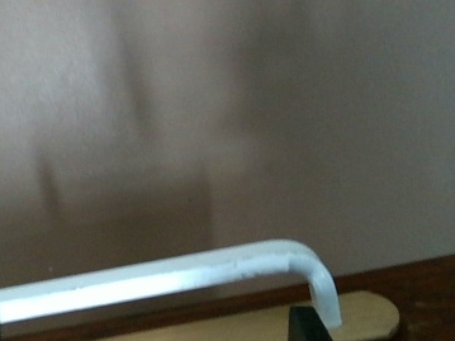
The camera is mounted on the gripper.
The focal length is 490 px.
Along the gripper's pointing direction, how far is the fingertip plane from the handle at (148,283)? ~0.9 cm
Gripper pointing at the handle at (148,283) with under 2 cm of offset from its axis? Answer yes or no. Yes
